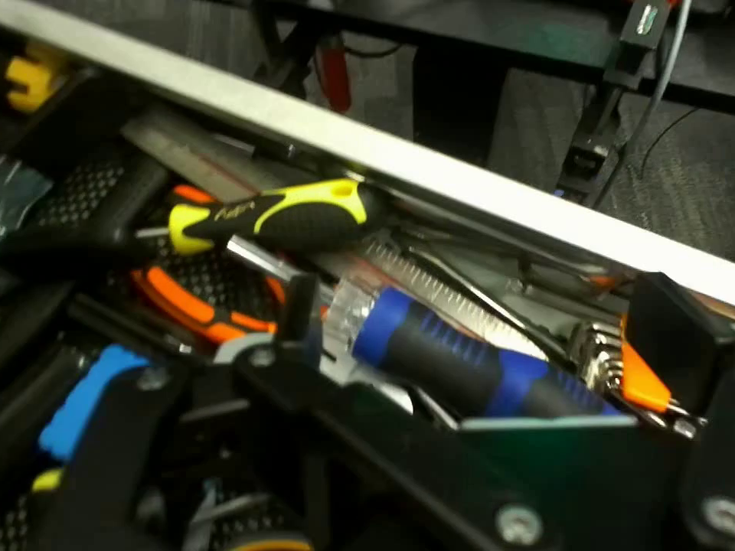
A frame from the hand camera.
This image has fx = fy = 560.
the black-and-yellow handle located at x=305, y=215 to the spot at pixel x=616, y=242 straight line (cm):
15.4
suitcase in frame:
0
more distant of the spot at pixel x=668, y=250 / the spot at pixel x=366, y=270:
spot at pixel x=366, y=270
